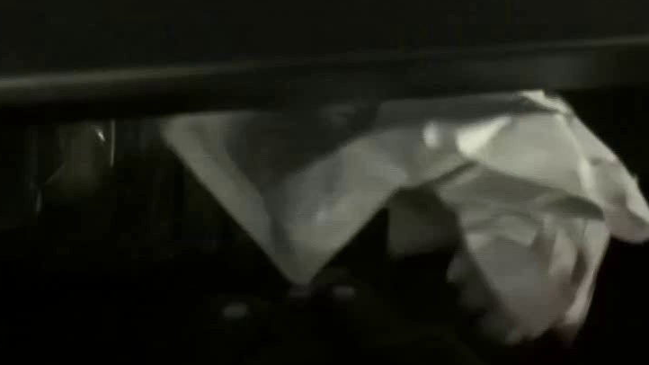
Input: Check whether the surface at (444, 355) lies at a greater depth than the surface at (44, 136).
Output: No.
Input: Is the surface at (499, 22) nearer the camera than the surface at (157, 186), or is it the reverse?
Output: The surface at (499, 22) is closer to the camera.
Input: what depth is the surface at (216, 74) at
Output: Maybe 9.8 centimetres.
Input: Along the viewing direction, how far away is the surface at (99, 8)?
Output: Somewhere near 9.9 centimetres.
